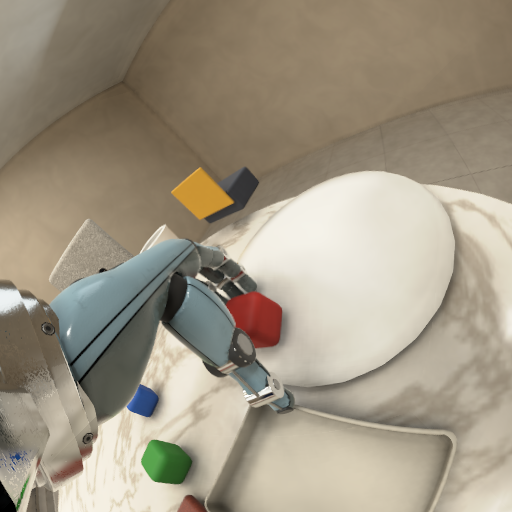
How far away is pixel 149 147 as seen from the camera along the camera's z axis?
274.6cm

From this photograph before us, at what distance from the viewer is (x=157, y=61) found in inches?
81.92

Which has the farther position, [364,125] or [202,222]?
[202,222]

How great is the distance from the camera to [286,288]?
0.721 feet

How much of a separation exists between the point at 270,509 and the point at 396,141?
2.274m

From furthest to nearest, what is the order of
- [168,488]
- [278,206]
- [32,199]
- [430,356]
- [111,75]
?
[111,75] > [32,199] > [278,206] > [168,488] > [430,356]

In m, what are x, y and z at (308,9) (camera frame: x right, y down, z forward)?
(0.492, -2.309, 1.218)

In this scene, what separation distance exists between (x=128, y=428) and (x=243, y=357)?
0.335m

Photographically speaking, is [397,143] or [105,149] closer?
[397,143]

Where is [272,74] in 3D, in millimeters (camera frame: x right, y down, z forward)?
(179, -1972, 1956)

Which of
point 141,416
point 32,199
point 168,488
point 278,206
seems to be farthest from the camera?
point 32,199

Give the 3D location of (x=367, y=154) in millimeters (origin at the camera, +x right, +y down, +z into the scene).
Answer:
(1005, -915, 1770)

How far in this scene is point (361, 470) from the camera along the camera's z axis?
8.7cm

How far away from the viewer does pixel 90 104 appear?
2.092 meters

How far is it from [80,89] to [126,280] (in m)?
3.382

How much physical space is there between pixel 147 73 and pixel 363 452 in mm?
3798

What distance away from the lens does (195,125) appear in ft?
9.371

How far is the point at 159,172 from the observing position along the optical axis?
283.5cm

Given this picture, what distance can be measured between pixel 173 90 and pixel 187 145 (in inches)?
36.84

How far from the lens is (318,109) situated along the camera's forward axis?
83.80 inches

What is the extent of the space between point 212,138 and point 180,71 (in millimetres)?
1100

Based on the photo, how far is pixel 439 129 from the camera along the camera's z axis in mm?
1278

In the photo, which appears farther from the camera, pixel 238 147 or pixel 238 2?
pixel 238 147
